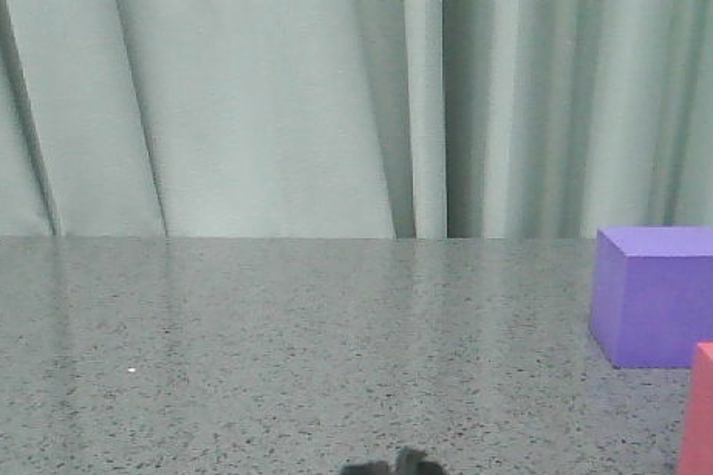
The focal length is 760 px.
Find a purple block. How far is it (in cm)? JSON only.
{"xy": [672, 285], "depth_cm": 37.4}
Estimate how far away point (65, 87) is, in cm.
60.1
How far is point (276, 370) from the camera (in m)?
0.395
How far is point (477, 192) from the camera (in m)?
0.656
